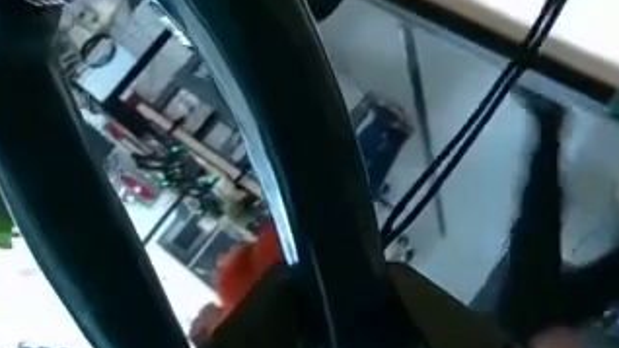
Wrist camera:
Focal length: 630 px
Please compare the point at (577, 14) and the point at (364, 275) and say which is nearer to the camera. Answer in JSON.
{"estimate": "point at (364, 275)"}
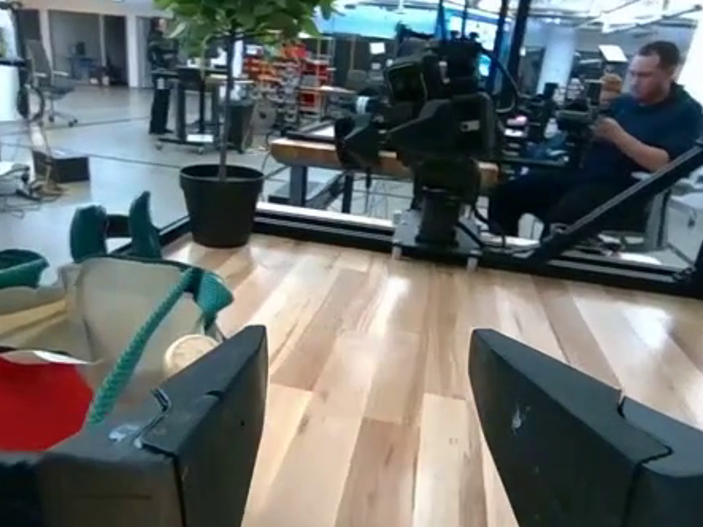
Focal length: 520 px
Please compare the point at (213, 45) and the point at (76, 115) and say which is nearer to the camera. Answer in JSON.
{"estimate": "point at (213, 45)"}
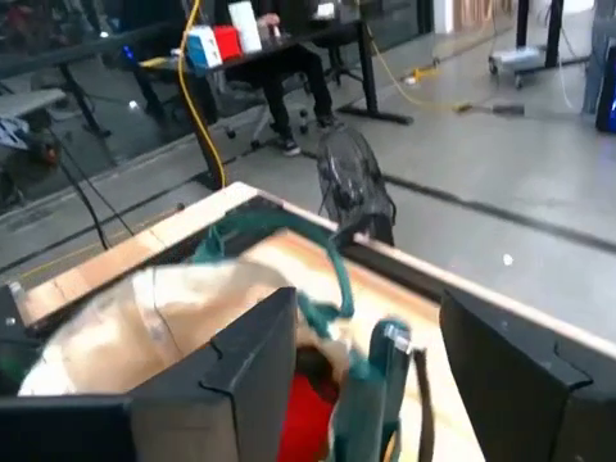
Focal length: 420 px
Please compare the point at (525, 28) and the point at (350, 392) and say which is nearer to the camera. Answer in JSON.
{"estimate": "point at (350, 392)"}
